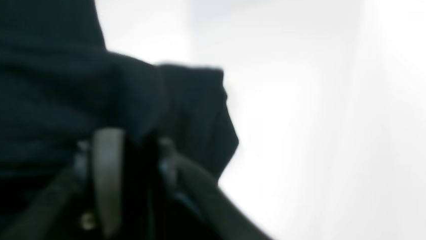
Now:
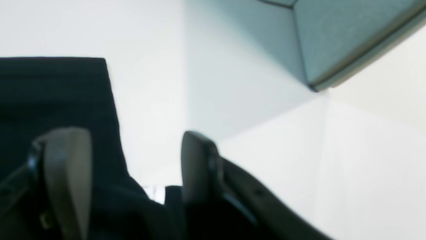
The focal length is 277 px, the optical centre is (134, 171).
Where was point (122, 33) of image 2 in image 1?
out of view
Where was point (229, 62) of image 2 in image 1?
out of view
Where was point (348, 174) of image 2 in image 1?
[388, 62]
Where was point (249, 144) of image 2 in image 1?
[265, 22]
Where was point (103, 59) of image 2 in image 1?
out of view
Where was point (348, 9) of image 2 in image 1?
out of view
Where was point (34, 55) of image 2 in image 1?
out of view
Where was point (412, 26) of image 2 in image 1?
out of view
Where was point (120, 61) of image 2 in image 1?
out of view
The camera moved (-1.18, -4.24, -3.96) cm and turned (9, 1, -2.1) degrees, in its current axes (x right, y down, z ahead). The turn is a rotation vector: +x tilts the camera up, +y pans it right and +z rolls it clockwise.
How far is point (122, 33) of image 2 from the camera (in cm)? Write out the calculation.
Match in image 1: out of view, so can't triangulate
Depth by eye ~ 24.1 cm
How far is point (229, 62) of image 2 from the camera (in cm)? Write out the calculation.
Match in image 1: out of view, so can't triangulate
Depth by eye ~ 26.0 cm
